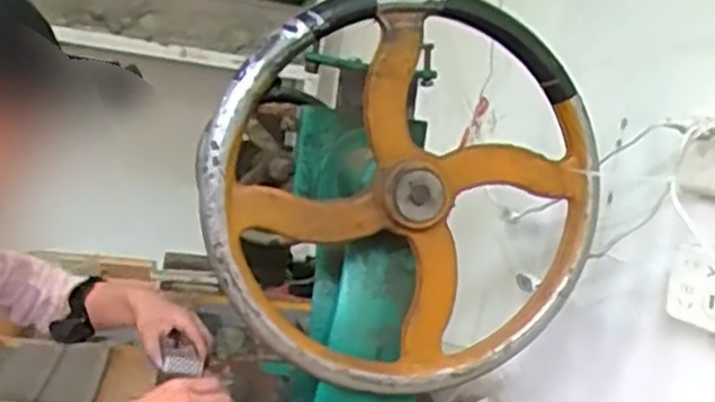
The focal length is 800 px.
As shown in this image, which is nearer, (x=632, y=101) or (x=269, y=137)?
(x=632, y=101)

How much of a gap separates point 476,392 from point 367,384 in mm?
401

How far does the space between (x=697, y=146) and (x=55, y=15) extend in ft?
7.63

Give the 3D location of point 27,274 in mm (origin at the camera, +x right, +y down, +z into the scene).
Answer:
(-427, 95, 1065)

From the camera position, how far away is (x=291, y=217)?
0.74 metres

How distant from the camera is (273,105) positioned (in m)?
1.90

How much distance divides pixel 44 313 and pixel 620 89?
2.722ft

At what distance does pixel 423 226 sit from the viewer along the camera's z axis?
77.2 cm

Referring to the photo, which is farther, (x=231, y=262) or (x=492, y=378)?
(x=492, y=378)

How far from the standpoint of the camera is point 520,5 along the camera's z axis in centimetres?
133.2

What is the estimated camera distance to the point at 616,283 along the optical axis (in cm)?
95.4

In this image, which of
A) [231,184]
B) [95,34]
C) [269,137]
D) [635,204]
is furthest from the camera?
[95,34]

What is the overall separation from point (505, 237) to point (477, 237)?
4.7 centimetres

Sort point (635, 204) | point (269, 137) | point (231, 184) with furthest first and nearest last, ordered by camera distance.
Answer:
point (269, 137), point (635, 204), point (231, 184)

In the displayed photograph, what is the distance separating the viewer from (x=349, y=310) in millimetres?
841

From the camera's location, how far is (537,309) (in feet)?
2.67

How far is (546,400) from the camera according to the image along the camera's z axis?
108.8 cm

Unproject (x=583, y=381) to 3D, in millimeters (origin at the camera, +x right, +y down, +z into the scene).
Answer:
(289, 230, 1019)

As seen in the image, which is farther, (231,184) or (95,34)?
(95,34)

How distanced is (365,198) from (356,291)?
124 mm

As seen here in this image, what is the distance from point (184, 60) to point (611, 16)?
2.01 m

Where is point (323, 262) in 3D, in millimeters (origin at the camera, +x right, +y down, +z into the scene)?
(-38, 71, 924)

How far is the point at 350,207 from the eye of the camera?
759mm
